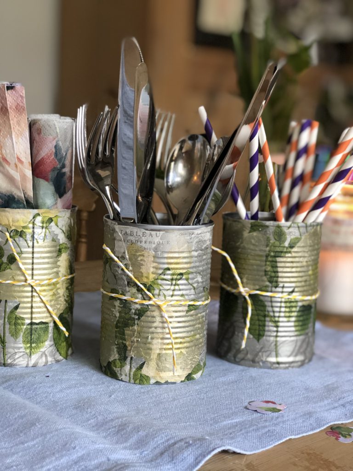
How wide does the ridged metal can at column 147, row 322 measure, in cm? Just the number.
7.2
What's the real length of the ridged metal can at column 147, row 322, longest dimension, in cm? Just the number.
11.0
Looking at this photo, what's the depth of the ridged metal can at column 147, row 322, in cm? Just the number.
61.2
